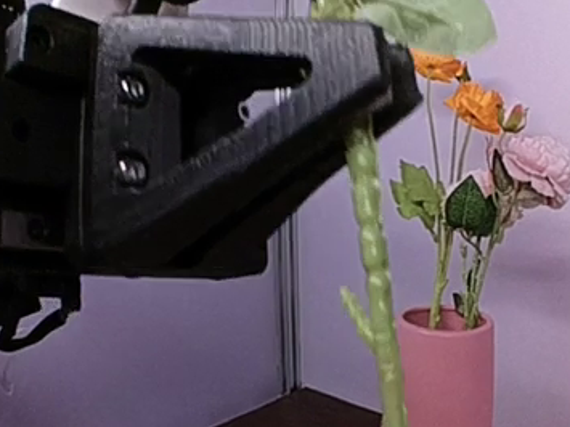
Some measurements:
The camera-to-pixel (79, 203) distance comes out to 126mm.
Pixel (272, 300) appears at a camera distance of 971mm.
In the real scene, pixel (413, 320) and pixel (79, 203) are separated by 403mm, point to point.
